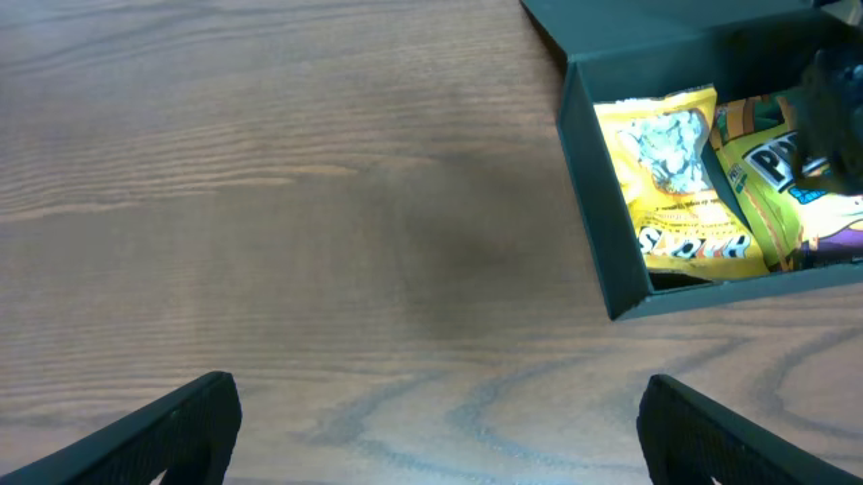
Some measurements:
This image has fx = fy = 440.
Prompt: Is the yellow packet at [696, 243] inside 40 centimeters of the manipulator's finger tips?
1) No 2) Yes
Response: 2

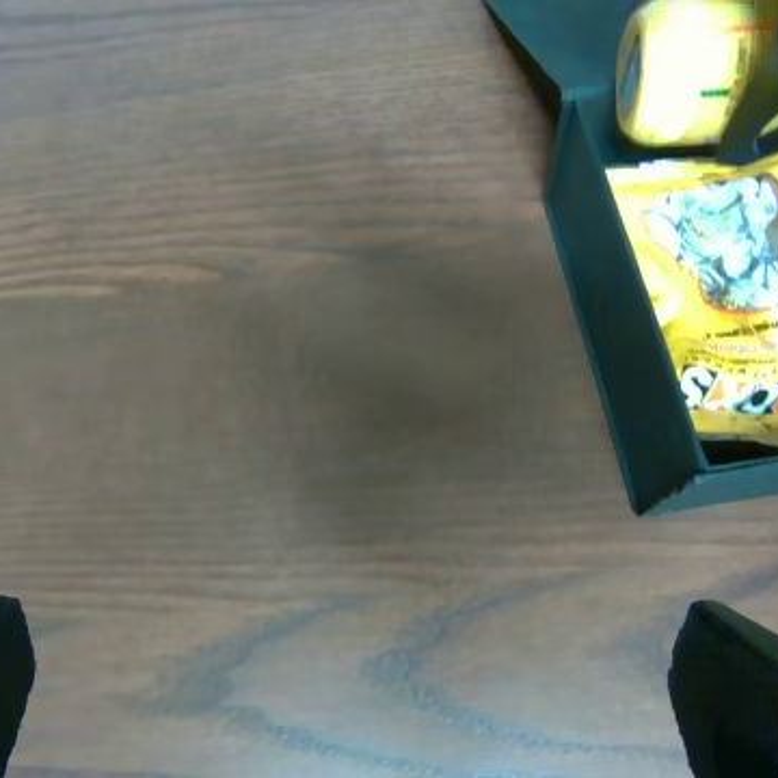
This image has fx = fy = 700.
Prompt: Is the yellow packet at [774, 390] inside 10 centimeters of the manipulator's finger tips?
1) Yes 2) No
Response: 2

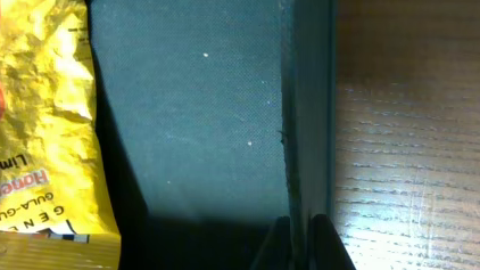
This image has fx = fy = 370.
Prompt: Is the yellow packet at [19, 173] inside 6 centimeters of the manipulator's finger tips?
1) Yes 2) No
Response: 2

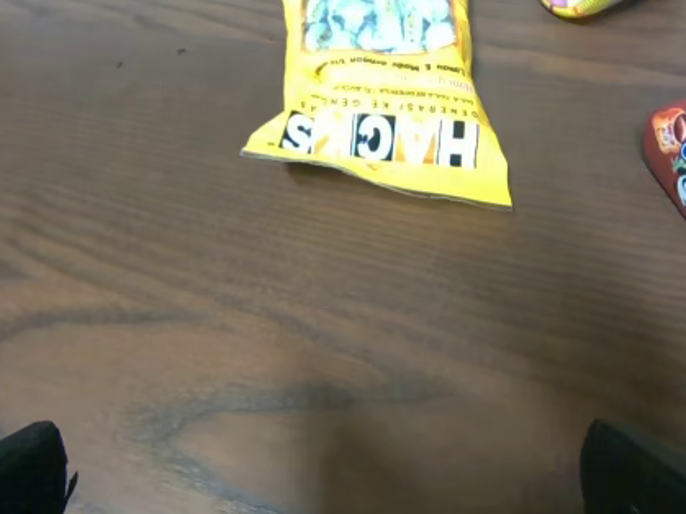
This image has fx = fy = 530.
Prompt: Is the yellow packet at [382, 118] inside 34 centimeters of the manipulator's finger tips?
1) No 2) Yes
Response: 2

